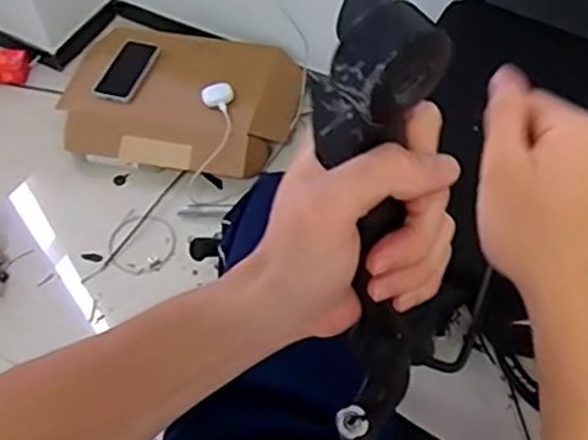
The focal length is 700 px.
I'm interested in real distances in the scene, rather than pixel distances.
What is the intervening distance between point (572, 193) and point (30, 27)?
1.579m

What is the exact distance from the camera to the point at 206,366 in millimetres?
332

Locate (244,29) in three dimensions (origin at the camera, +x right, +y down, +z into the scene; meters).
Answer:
(-0.121, -0.472, 1.733)

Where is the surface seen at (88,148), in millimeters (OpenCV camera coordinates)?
(-395, -138, 1378)

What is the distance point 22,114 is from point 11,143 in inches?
2.59

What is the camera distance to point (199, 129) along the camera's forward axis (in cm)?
134.1

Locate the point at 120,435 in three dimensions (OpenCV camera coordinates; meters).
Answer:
(-0.087, 0.109, 0.361)

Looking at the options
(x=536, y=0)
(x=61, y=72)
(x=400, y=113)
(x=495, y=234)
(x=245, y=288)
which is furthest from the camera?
(x=61, y=72)

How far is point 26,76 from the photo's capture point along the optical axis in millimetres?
1506

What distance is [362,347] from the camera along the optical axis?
1.150ft

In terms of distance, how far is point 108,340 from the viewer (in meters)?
0.354

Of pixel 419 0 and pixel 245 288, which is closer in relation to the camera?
pixel 245 288

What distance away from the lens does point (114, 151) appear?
135.3cm

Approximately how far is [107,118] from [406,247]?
1148 mm

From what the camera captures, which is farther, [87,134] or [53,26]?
[53,26]

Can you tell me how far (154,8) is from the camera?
1.640 meters

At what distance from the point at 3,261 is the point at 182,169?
1.137 feet

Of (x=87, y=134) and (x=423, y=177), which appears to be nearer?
(x=423, y=177)

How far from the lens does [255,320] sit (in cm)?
30.9

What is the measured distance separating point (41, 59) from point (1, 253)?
0.463 metres

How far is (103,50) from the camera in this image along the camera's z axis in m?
1.450

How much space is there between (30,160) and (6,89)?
0.168m

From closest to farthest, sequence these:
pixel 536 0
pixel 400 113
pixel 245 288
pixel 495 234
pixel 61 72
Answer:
pixel 400 113 < pixel 245 288 < pixel 495 234 < pixel 536 0 < pixel 61 72
